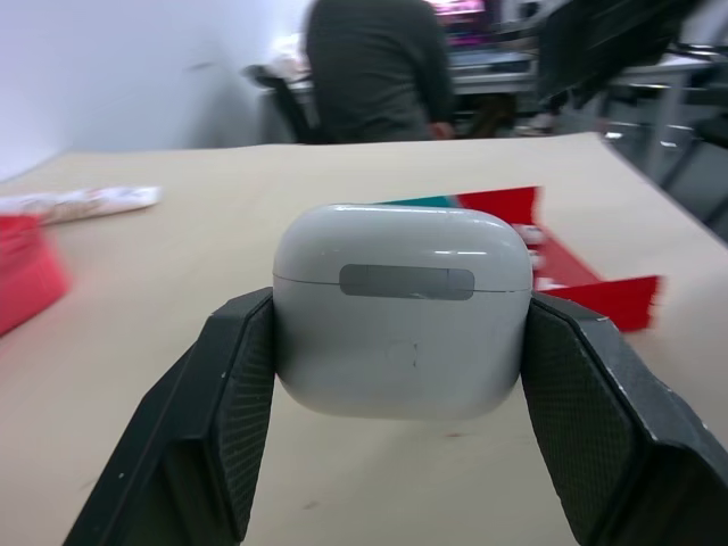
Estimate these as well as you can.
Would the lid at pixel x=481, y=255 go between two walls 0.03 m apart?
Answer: Yep.
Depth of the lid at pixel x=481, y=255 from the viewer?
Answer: 8 cm or so.
